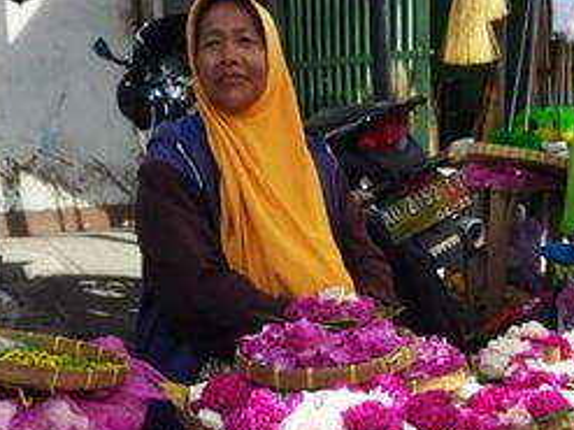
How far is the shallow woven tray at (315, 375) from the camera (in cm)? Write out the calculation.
Edge pixels: (235, 371), (415, 357)
True span ~ 32.2 cm
Span in the image = sqrt((415 - 235)**2 + (371 - 357)**2) = 181 px
Focal length ~ 970 px
Distance from the camera = focal length * true span / span in the image = 970 * 32.2 / 181 = 172.6 cm
